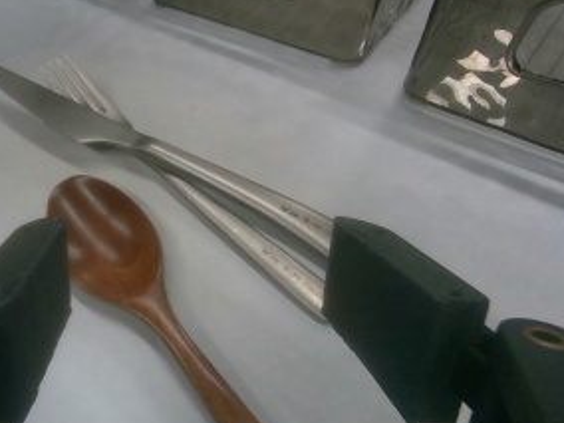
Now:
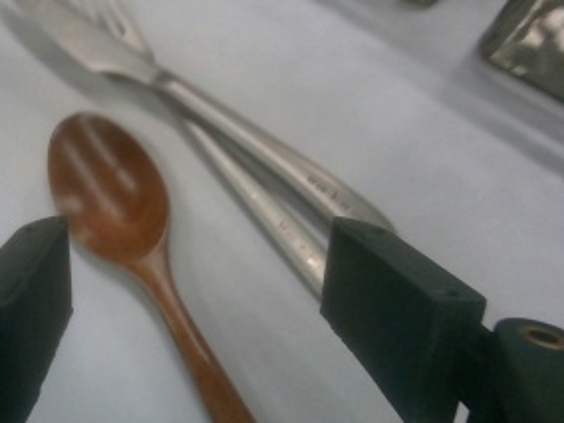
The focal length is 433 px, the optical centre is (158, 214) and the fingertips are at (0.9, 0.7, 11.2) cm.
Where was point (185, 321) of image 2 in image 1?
[187, 346]
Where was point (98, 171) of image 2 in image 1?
[93, 223]
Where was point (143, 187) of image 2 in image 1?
[136, 234]
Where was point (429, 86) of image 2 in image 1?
[371, 124]
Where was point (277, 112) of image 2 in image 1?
[245, 159]
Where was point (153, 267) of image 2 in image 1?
[152, 301]
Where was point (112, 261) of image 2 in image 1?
[112, 301]
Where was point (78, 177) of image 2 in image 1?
[76, 230]
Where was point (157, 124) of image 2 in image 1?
[141, 180]
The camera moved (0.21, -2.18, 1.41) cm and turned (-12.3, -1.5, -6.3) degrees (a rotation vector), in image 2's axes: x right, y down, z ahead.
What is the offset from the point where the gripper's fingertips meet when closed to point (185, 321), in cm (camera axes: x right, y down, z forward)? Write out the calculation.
In image 1: (187, 346)
Lens distortion: small
Without the rotation = (187, 346) rotated by (12.3, 1.5, 6.3) degrees = (188, 252)
Disparity in y = 252 − 321 = -69 px
Pixels from centre = 252 − 214 = 38 px
Depth = (focal length × move down − pixels from centre × move ahead) / disparity = (433 × (-2.18) − 38 × 1.41) / (-69) = (-943.94 − 53.58) / (-69) = -997.52 / (-69) = 14.5 cm
Right of the camera = (x − centre x) × depth / focal length = (185 − 158) × 14.5 / 433 = 0.9 cm
Down from the camera = (y − centre y) × depth / focal length = (321 − 214) × 14.5 / 433 = 3.6 cm
Offset = (right, down, depth) − fingertips = (0.9, 3.6, 14.5) − (0.9, 0.7, 11.2) = (0.0, 2.9, 3.3) cm
Between the fingers? no
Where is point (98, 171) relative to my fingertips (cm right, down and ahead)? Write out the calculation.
In image 1: (93, 223)
Lens distortion: small
Without the rotation = (93, 223) rotated by (12.3, 1.5, 6.3) degrees = (108, 123)
Disparity in y = 123 − 171 = -48 px
Pixels from centre = 123 − 214 = -91 px
Depth = (focal length × move down − pixels from centre × move ahead) / disparity = (433 × (-2.18) − (-91) × 1.41) / (-48) = (-943.94 − (-128.31)) / (-48) = -815.63 / (-48) = 17.0 cm
Right of the camera = (x − centre x) × depth / focal length = (98 − 158) × 17.0 / 433 = -2.4 cm
Down from the camera = (y − centre y) × depth / focal length = (171 − 214) × 17.0 / 433 = -1.7 cm
Offset = (right, down, depth) − fingertips = (-2.4, -1.7, 17.0) − (0.9, 0.7, 11.2) = (-3.3, -2.4, 5.8) cm
Between the fingers? no
